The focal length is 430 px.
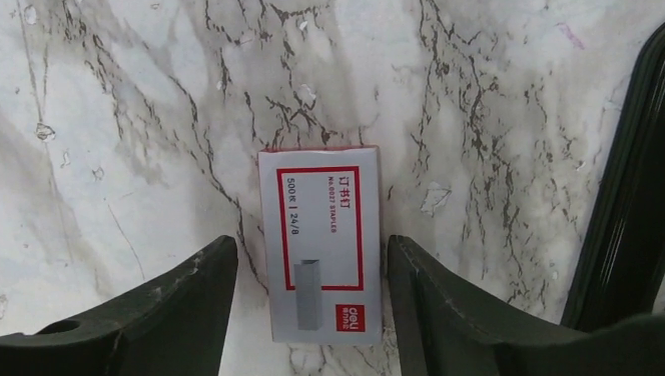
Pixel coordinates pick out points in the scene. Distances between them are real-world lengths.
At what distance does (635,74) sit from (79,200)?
19.6 cm

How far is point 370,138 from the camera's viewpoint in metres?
0.147

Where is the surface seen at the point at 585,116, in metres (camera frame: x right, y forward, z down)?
(0.081, 0.137, -0.023)

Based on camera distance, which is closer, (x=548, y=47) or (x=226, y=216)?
(x=548, y=47)

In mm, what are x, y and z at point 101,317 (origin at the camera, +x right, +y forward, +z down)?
(-42, 79, 24)

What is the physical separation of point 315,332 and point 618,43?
0.135 metres

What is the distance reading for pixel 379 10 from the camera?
5.46 inches

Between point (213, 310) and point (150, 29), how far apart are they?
9.9 centimetres

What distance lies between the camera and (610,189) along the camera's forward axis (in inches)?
5.34

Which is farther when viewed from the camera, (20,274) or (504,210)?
(20,274)

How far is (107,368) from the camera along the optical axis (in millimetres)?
60

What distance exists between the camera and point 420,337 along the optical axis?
0.101 meters

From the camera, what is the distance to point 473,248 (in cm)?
14.9

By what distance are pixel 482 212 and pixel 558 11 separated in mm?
67

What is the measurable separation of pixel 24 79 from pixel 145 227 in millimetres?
69

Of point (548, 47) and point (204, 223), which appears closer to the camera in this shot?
point (548, 47)

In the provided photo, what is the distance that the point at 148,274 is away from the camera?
0.167 meters

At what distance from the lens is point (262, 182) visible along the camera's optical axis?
0.143 m

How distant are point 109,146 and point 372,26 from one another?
10.3 centimetres

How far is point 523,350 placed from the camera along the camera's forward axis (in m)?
0.049

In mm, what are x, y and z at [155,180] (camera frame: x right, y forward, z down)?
(-65, 159, -3)
